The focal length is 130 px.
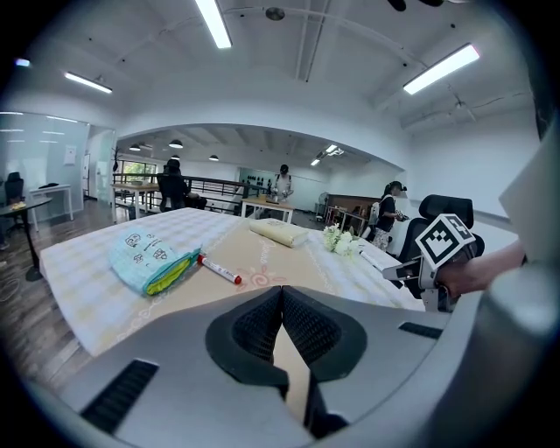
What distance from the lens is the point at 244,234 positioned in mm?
535

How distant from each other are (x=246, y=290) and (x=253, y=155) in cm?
544.1

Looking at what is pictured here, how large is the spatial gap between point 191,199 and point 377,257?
8.149 feet

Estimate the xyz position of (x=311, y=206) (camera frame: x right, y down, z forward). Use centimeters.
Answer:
(135.9, -70.1, 540.6)

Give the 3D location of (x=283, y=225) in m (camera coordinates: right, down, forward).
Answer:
(0.021, 0.008, 0.606)

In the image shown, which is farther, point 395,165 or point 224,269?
point 395,165

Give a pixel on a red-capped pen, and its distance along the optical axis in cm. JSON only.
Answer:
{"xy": [219, 269], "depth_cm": 26.1}

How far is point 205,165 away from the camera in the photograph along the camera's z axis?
4.620m

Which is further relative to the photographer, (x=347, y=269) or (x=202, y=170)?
(x=202, y=170)

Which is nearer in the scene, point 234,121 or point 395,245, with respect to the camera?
point 234,121

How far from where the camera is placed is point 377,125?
225.5 centimetres

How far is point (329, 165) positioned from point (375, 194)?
2.276 meters

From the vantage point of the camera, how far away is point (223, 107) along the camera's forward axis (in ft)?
7.164

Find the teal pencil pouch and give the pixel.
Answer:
(148, 258)

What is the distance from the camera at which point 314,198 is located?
533.4 centimetres

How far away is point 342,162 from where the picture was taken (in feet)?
15.987

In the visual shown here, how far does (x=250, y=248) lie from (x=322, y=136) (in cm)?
290.8

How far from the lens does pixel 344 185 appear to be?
4972 mm

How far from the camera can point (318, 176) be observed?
510.7 centimetres
